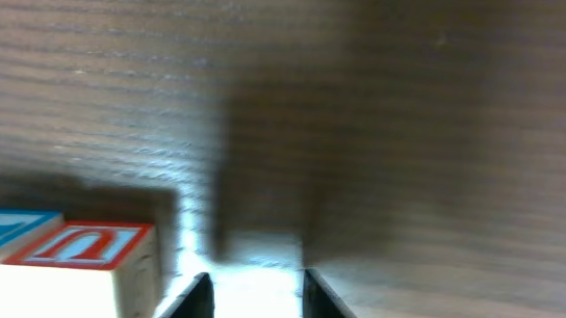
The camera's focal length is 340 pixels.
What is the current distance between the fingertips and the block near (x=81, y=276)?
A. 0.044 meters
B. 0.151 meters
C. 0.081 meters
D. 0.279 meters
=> A
